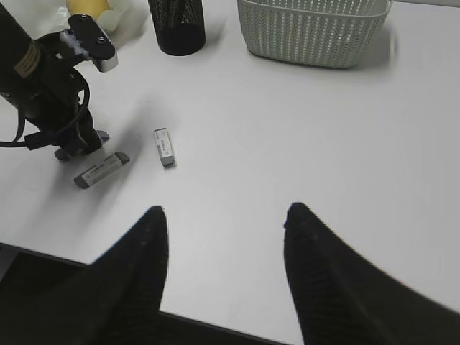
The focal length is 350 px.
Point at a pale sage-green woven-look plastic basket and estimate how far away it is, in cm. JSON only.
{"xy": [317, 32], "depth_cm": 43.8}
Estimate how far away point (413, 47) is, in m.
0.508
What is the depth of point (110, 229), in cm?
35.1
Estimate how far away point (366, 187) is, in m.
0.368
